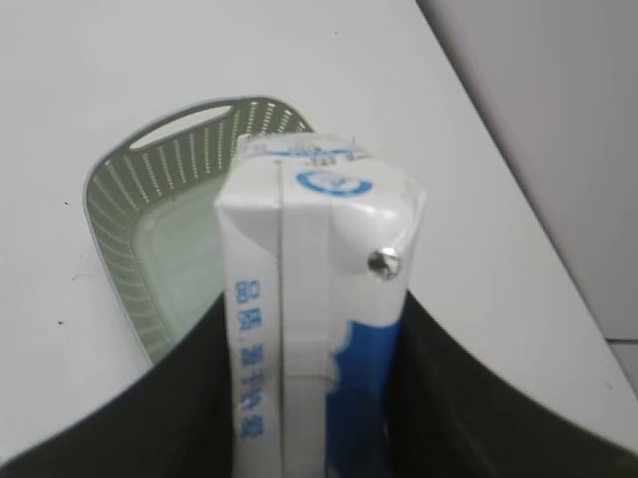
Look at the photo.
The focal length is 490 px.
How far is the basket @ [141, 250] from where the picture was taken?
34.5 cm
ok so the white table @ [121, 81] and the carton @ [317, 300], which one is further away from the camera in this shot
the white table
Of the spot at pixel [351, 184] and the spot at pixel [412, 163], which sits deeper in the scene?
the spot at pixel [412, 163]
